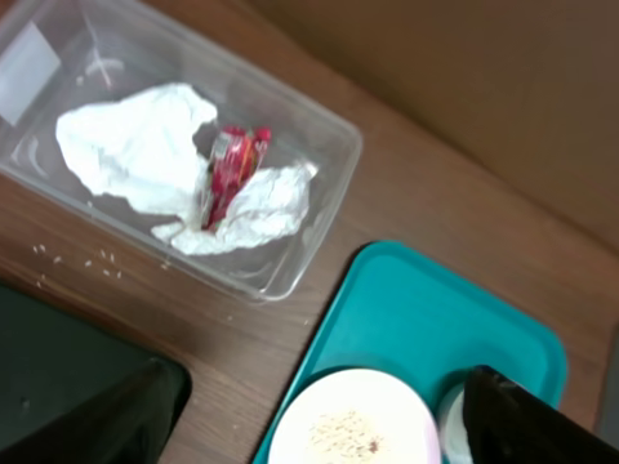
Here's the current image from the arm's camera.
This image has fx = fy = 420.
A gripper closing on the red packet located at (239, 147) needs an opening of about 4.0 cm.
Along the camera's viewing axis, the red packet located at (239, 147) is 45.3 cm out.
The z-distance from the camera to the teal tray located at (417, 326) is 49.3 cm.
